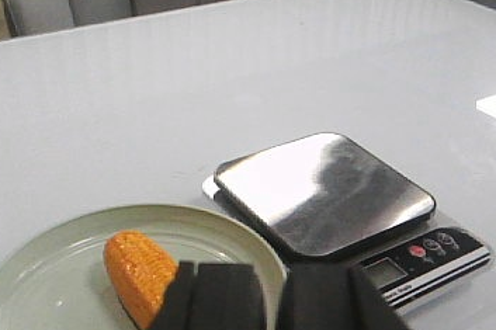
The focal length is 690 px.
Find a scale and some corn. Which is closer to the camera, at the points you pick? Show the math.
Scale: at (316, 193), depth ~ 54.0 cm
Corn: at (141, 270), depth ~ 44.4 cm
Compare the depths: 44.4 < 54.0
Answer: corn
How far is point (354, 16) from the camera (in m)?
1.007
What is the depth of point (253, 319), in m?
0.095
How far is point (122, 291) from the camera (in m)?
0.450
